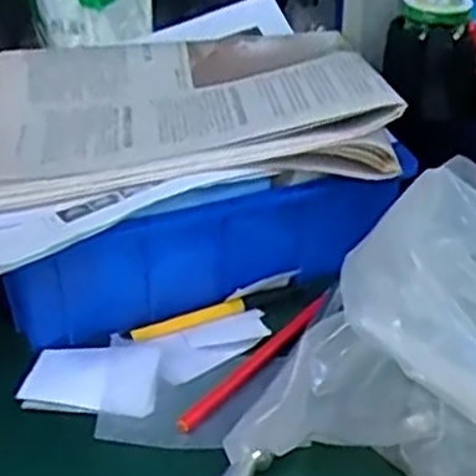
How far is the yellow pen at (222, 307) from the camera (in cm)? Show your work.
Edge pixels: (132, 340), (292, 280)
Physical span across the view ≈ 11.8 cm
Span in pixels = √((292 − 132)² + (340 − 280)²) = 171 px
Focal length ≈ 830 px
Depth = focal length × physical span ÷ span in pixels = 830 × 11.8 ÷ 171 = 57.3 cm
